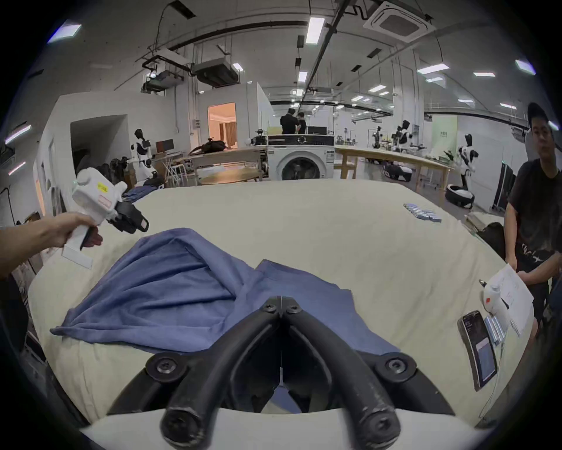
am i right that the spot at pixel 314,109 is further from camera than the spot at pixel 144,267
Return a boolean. true
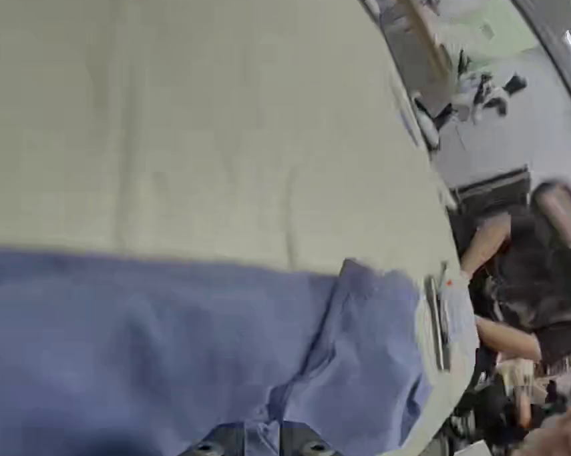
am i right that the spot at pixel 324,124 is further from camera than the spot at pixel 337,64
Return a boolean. false
